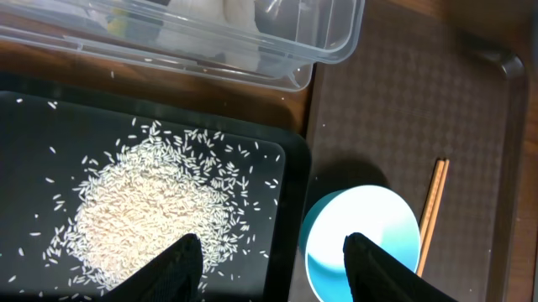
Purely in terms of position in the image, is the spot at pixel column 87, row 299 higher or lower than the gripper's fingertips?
In the image, the spot at pixel column 87, row 299 appears lower than the gripper's fingertips.
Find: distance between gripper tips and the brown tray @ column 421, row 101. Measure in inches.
About 12 inches straight-line.
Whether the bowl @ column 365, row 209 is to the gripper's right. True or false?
true
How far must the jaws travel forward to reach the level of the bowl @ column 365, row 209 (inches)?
Approximately 6 inches.
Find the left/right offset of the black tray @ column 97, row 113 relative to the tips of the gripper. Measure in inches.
Roughly 6 inches to the left.
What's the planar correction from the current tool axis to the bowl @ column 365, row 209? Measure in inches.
The sideways and vertical offset from the gripper's axis to the bowl @ column 365, row 209 is 4 inches to the right and 4 inches down.
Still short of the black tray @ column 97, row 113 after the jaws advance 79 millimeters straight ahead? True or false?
true
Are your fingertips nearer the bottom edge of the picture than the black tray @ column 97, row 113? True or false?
True.
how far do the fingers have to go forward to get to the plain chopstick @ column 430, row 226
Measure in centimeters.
18 centimeters forward.
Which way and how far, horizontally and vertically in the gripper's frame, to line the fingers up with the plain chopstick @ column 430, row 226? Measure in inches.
Move the gripper 7 inches to the right and 6 inches down.
